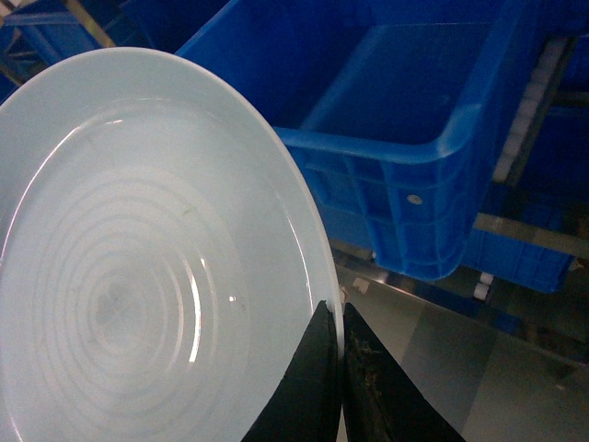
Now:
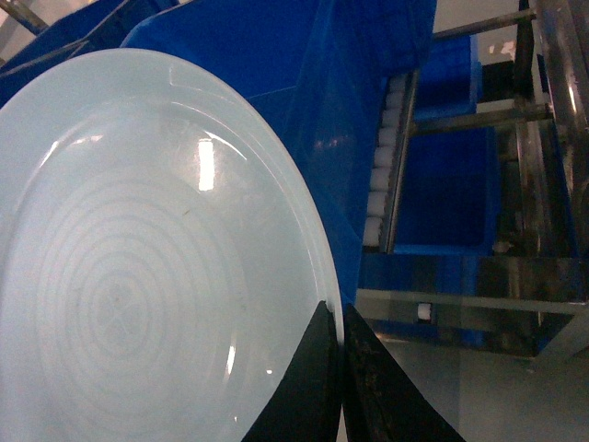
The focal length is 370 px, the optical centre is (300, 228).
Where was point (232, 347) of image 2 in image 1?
moved
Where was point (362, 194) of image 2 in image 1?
[504, 129]
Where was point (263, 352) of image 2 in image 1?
moved
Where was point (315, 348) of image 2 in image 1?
on the gripper
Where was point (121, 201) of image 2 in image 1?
moved
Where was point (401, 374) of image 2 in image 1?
on the gripper
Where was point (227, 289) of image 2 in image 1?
moved
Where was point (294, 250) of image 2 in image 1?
moved
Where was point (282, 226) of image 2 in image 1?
moved
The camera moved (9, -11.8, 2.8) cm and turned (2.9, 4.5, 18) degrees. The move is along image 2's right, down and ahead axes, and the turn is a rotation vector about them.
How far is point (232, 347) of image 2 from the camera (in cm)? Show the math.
Match in image 1: it moved, so can't triangulate
Depth by eye ~ 11.5 cm
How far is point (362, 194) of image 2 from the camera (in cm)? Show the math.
Match in image 1: (504, 129)
Lens distortion: small
Without the rotation = (504, 129) rotated by (-2.9, -4.5, -18) degrees = (430, 101)
Disparity in y = 101 - 194 = -93 px
Pixels from centre = 101 - 228 = -127 px
Depth = (focal length * move down - pixels from centre * move ahead) / disparity = (370 * (-11.8) - (-127) * 2.8) / (-93) = (-4366 - (-355.6)) / (-93) = -4010.4 / (-93) = 43.1 cm
